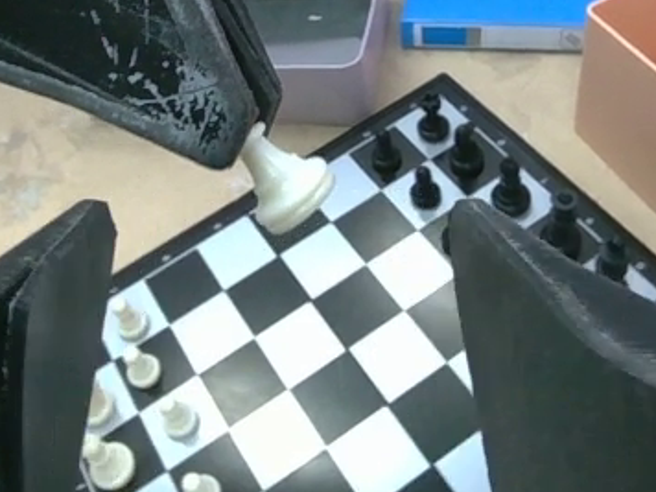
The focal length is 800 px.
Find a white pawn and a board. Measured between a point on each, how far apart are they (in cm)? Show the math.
White pawn: pixel (293, 181), depth ≈ 13.9 cm
Board: pixel (304, 341), depth ≈ 37.3 cm
Difference across the image ≈ 8.8 cm
Depth difference = 37.3 - 13.9 = 23.4 cm
Distance = √(difference across the image² + depth difference²) = √(8.8² + 23.4²) = 25.0 cm
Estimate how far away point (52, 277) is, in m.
0.109
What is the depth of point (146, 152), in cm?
49.1
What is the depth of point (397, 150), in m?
0.427
